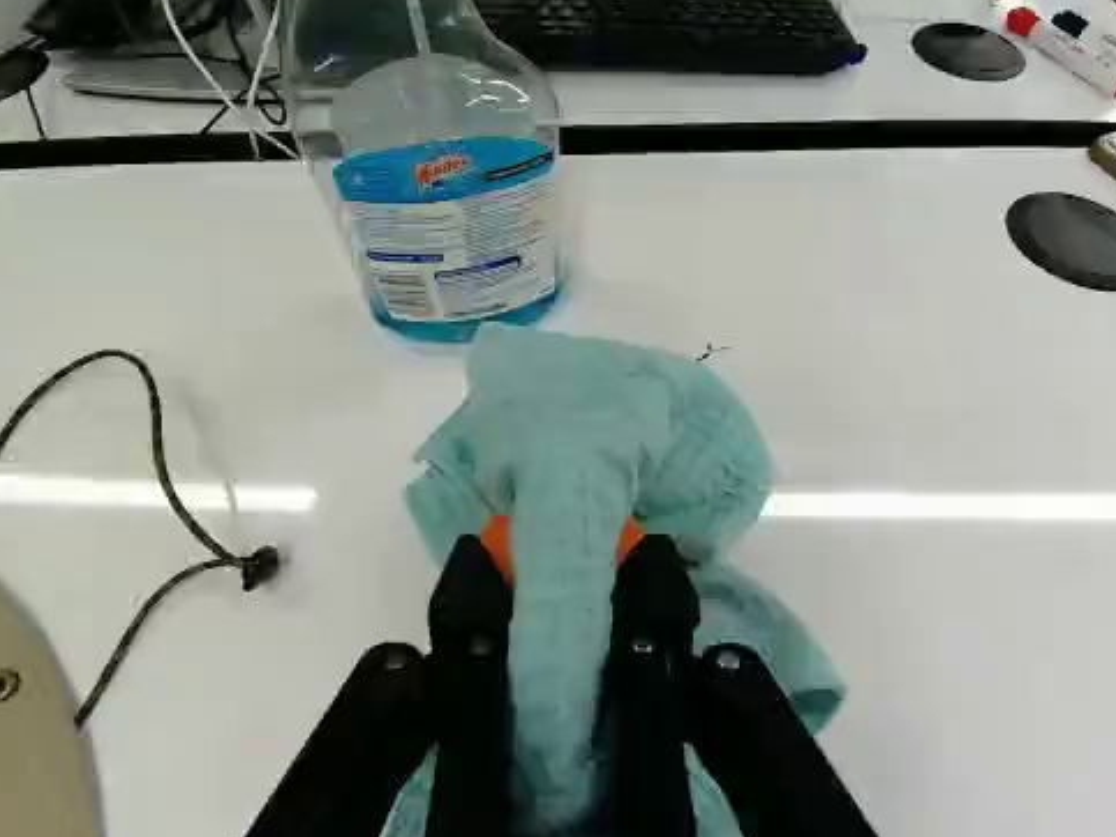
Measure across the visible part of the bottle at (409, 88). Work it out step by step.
True span ≈ 8.8 cm
Opposite edges: (299, 138), (504, 47)
Span in pixels = √((504 − 299)² + (138 − 47)²) = 224 px
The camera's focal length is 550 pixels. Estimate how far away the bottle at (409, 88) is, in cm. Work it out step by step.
Depth = focal length × true span ÷ span in pixels = 550 × 8.8 ÷ 224 = 21.6 cm
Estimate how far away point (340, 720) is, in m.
0.110
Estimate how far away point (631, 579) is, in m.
0.130
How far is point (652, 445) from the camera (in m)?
0.148
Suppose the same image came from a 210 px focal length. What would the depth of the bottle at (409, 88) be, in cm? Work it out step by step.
Depth = focal length × true span ÷ span in pixels = 210 × 8.8 ÷ 224 = 8.3 cm
